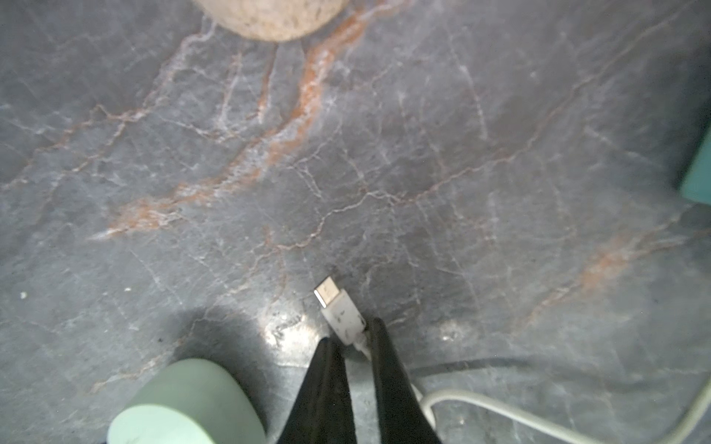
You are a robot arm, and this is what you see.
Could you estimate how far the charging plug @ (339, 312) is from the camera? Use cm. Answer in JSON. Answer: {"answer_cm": 9.7}
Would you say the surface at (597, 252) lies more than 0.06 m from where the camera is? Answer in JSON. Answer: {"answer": true}
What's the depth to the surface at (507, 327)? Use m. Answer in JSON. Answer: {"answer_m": 0.102}
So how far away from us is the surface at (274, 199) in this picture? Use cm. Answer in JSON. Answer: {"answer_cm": 9.7}
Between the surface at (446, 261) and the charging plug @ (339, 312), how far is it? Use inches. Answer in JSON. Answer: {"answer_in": 1.8}
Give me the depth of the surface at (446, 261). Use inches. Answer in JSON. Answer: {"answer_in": 3.9}
